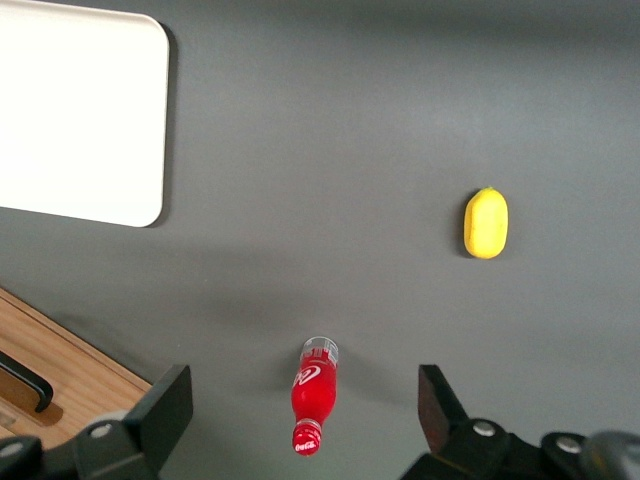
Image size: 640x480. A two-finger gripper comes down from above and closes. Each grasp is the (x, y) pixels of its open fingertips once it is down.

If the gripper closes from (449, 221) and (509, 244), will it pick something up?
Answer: Yes

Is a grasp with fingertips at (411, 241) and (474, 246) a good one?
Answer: No

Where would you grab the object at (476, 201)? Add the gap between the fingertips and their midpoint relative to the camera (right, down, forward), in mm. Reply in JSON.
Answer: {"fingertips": [[449, 221], [513, 224]], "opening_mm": 80, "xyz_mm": [196, -22, 482]}

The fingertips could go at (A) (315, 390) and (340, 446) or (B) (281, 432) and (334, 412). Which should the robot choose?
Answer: B

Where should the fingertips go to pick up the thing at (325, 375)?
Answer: [[286, 414], [333, 422]]

